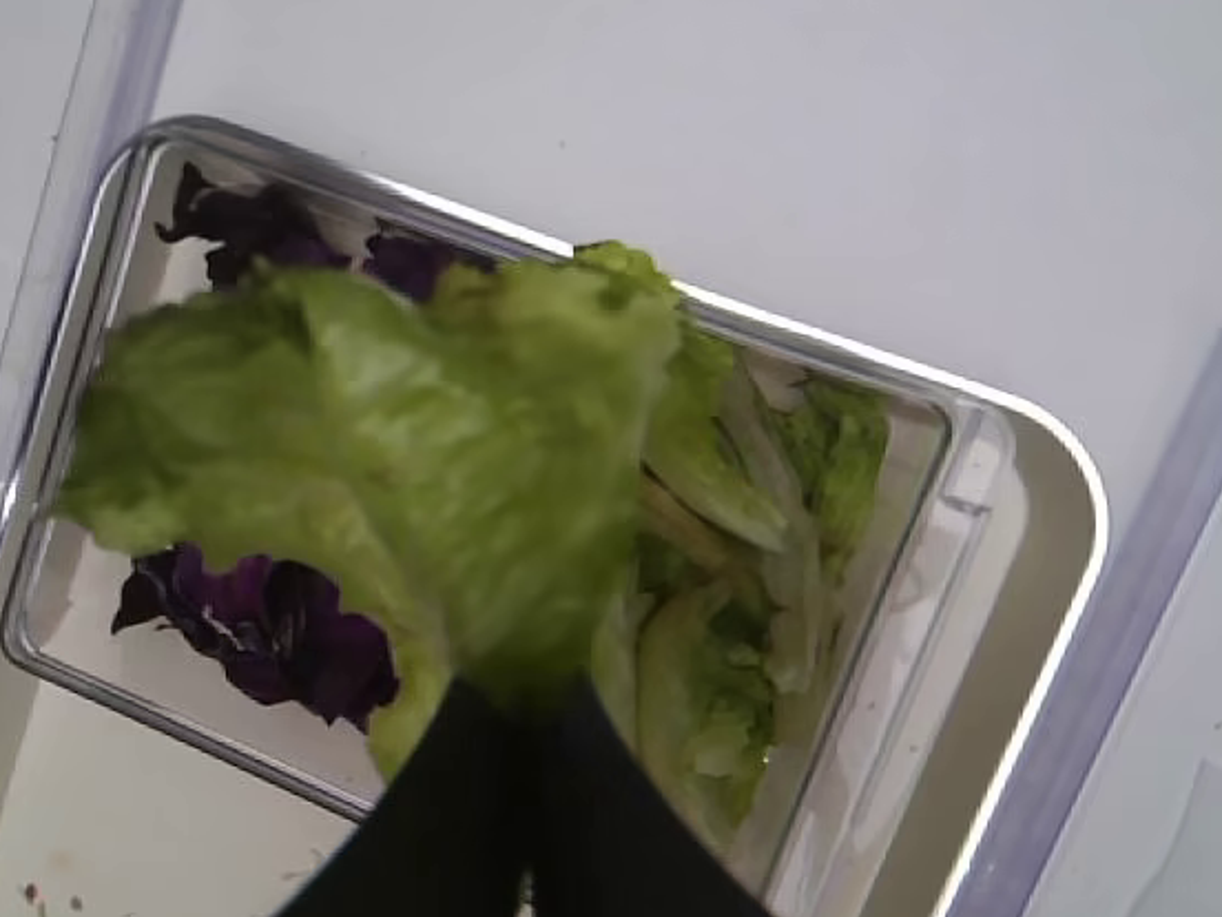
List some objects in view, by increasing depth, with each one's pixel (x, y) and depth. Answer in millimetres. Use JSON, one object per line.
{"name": "purple lettuce leaf", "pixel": [412, 266], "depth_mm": 264}
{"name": "purple lettuce leaf", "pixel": [244, 227], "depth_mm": 265}
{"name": "purple lettuce leaf", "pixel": [277, 630], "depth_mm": 267}

